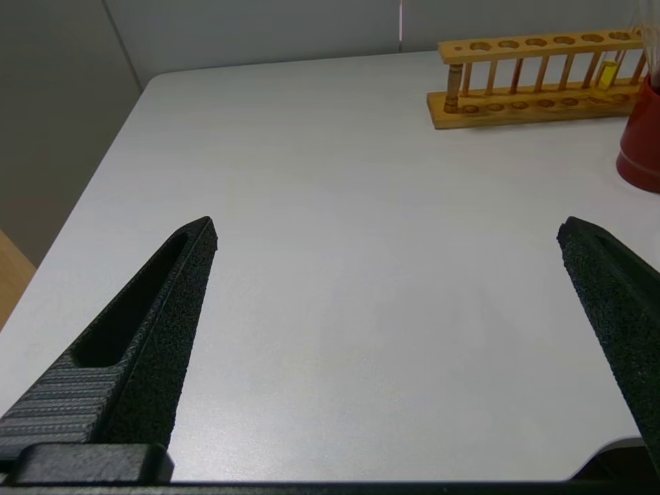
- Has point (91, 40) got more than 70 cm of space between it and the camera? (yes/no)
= no
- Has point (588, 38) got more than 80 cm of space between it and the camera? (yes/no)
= no
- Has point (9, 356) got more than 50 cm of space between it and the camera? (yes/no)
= no
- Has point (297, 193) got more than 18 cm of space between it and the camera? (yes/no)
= yes
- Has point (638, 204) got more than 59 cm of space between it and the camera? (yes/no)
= no
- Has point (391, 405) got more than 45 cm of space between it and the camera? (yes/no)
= no
